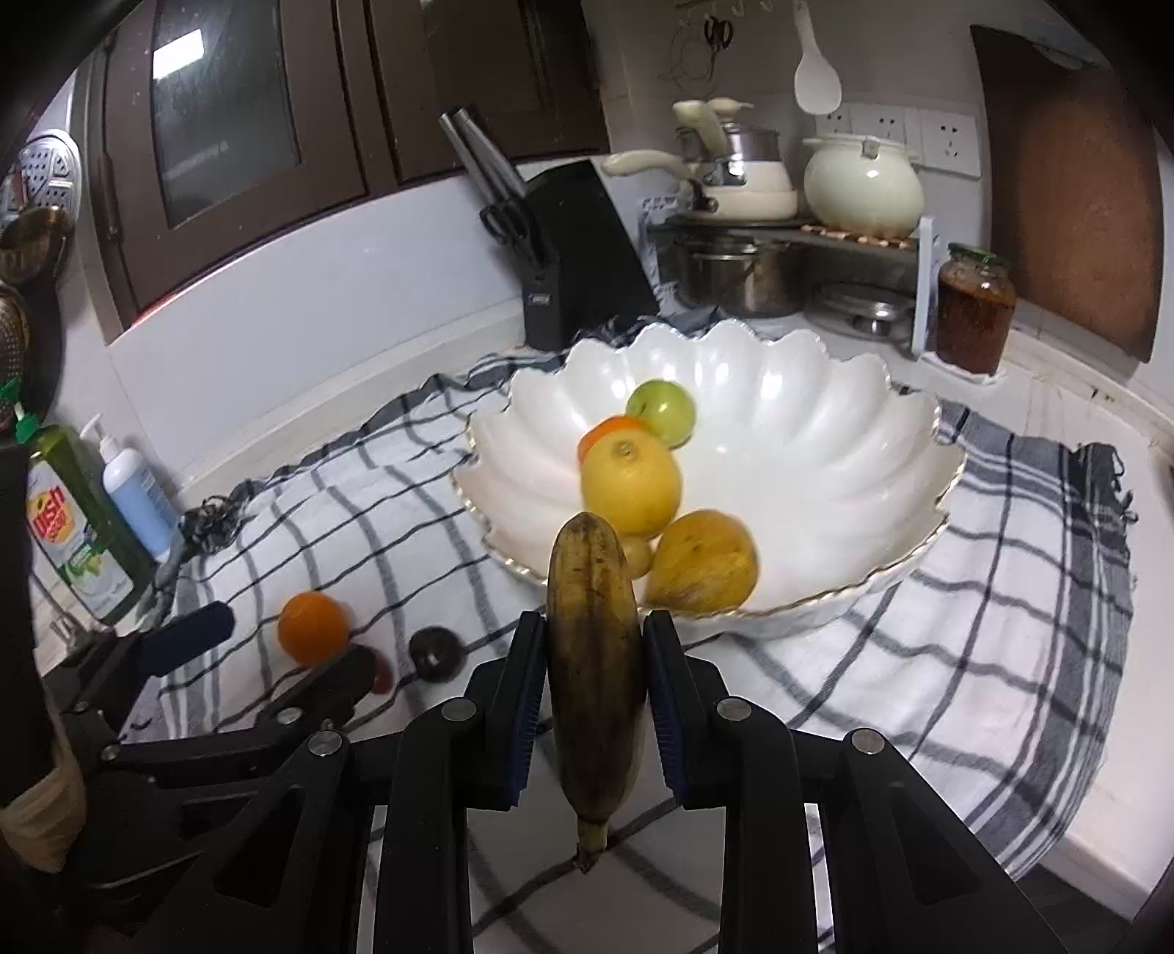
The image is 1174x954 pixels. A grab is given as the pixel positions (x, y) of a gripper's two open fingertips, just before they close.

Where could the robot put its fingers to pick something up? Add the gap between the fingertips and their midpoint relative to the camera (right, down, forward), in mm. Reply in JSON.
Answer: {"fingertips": [[435, 698], [446, 626]], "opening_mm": 44, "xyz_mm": [-78, 79, 212]}

